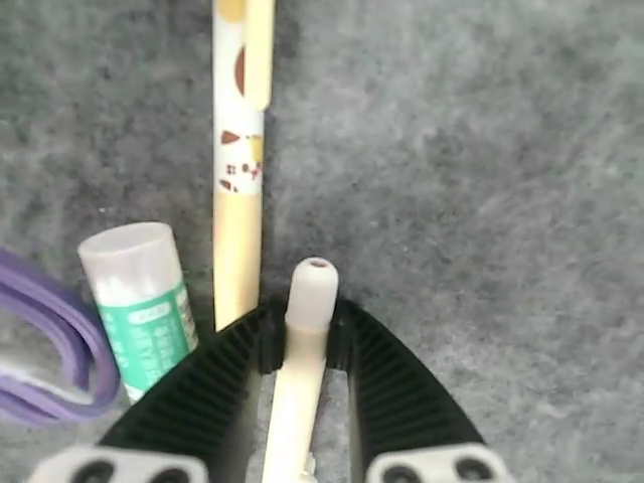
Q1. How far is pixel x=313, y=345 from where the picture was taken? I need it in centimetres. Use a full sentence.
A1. The estimated depth of pixel x=313, y=345 from the camera is 11.6 cm.

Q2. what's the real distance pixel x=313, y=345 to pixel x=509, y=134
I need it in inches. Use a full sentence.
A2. Pixel x=313, y=345 and pixel x=509, y=134 are 2.8 in apart.

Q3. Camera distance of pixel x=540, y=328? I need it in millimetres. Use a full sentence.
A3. Pixel x=540, y=328 is at a depth of 120 mm.

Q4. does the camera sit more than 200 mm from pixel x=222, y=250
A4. no

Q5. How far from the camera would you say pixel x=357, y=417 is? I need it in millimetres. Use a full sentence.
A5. In this image, the depth of pixel x=357, y=417 is roughly 91 mm.

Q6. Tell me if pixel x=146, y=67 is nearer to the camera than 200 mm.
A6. yes

